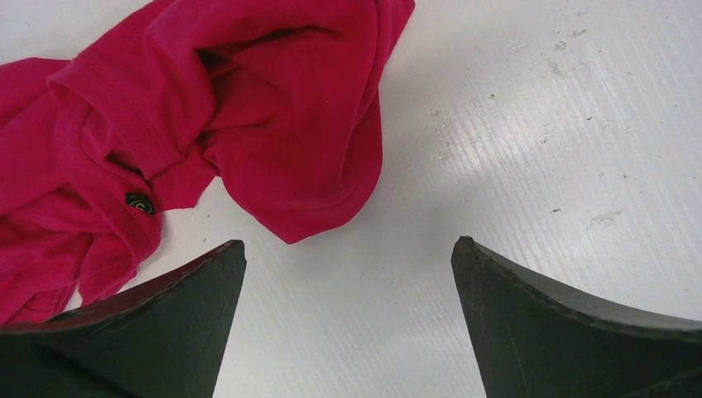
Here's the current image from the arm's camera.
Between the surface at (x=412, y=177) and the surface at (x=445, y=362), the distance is 11.5 cm.
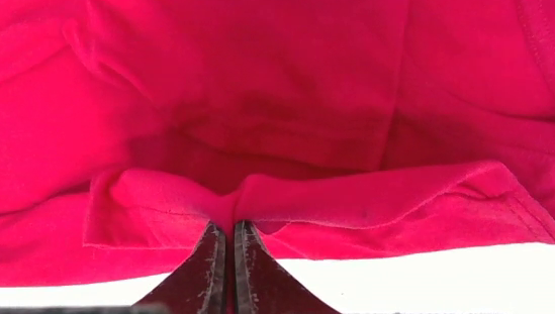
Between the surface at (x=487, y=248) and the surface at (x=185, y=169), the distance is 17.8 cm.
